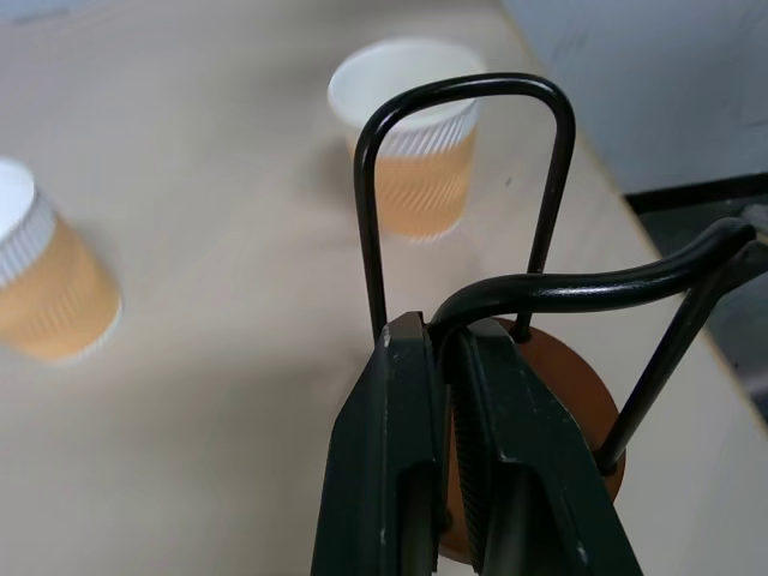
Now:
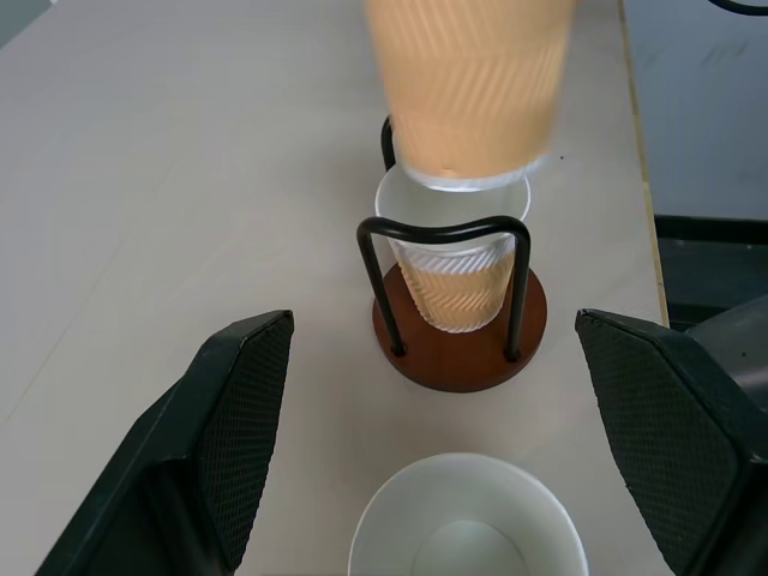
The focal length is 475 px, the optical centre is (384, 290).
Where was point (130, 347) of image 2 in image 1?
out of view
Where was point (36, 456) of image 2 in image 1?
out of view
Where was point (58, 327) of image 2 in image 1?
out of view
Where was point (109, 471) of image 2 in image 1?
on the gripper
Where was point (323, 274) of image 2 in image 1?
[249, 413]
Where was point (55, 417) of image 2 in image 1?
out of view
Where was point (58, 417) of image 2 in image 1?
out of view
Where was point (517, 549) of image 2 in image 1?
out of view
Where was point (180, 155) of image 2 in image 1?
out of view
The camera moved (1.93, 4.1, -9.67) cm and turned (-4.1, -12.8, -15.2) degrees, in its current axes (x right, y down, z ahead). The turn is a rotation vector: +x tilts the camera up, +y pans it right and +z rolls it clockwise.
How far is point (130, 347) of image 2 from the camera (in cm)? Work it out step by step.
In image 1: out of view, so can't triangulate
Depth by eye ≈ 32.4 cm
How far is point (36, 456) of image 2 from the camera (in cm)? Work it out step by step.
In image 1: out of view, so can't triangulate
Depth by eye ≈ 28.9 cm
